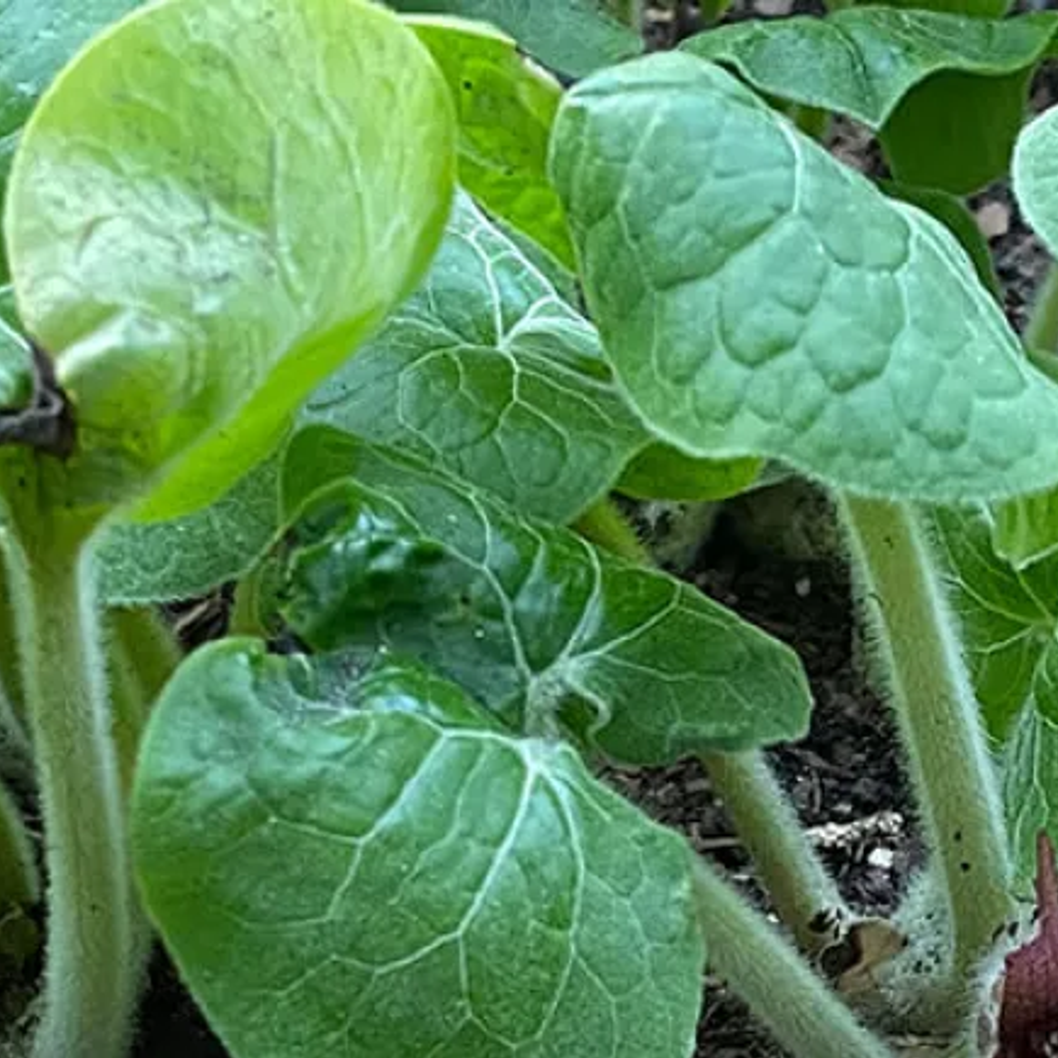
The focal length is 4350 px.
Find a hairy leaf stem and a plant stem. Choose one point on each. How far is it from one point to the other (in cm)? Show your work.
Hairy leaf stem: at (937, 726), depth: about 34.1 cm
Plant stem: at (69, 811), depth: about 31.3 cm
Gap in the image plane: about 6.2 cm
Depth gap = 34.1 - 31.3 = 2.8 cm
Total distance = sqrt(gap in the image plane^2 + depth gap^2) = sqrt(6.2^2 + 2.8^2) = 6.8 cm
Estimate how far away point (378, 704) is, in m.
0.300
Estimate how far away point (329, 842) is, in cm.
29.3
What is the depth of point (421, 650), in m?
0.311
